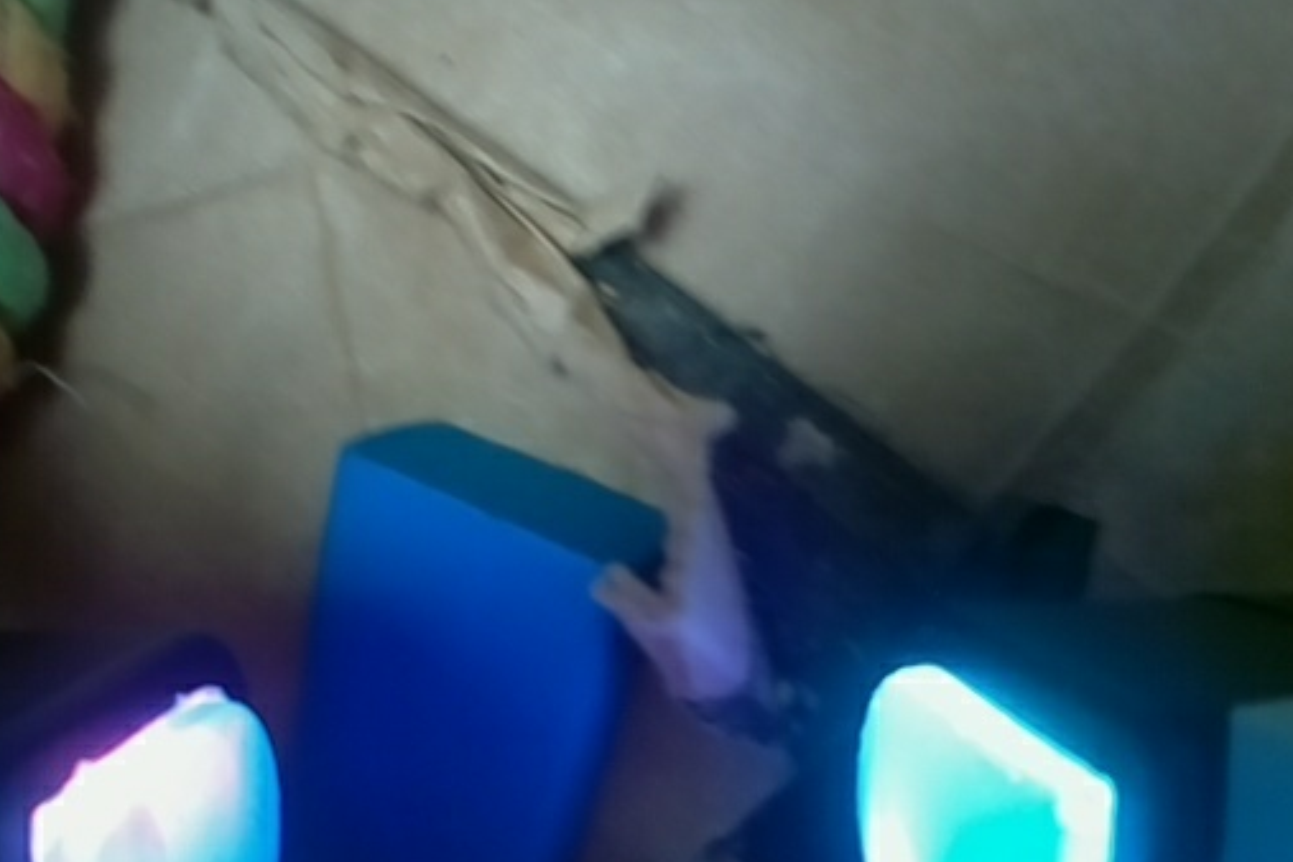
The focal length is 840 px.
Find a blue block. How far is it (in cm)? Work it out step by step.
Location: (462, 684)
Endpoints: (305, 692), (608, 750)
Apparent span = √((608 - 305)² + (750 - 692)²) = 309 px
Real span ≈ 3.3 cm
Depth = focal length × real span / apparent span = 840 × 3.3 / 309 = 9.0 cm
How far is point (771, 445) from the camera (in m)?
0.088
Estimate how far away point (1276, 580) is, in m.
0.081
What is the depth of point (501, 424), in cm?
9.6
